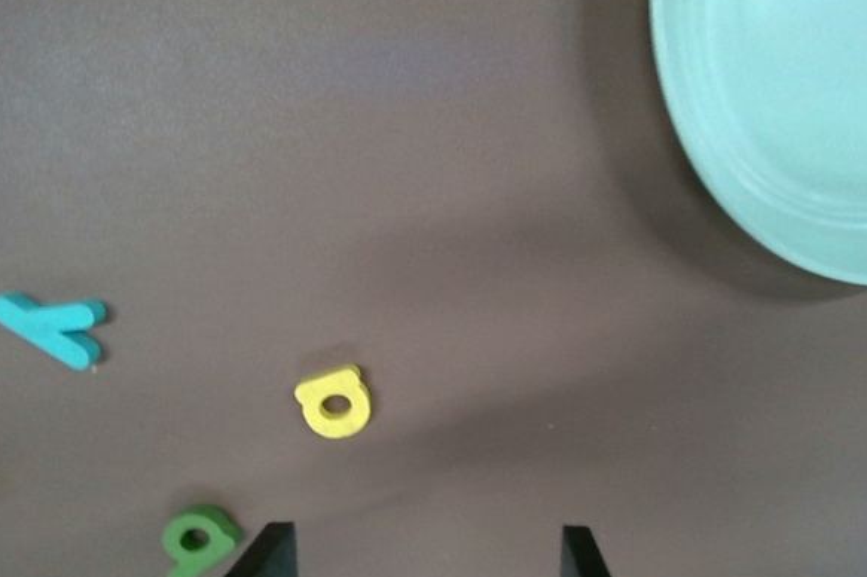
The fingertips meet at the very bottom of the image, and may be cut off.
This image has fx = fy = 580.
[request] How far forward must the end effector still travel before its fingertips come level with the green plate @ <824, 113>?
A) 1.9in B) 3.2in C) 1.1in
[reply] A
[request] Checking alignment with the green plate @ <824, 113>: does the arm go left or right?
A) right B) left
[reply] A
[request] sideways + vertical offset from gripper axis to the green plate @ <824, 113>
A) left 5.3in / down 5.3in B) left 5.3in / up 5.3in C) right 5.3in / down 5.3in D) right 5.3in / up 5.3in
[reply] D
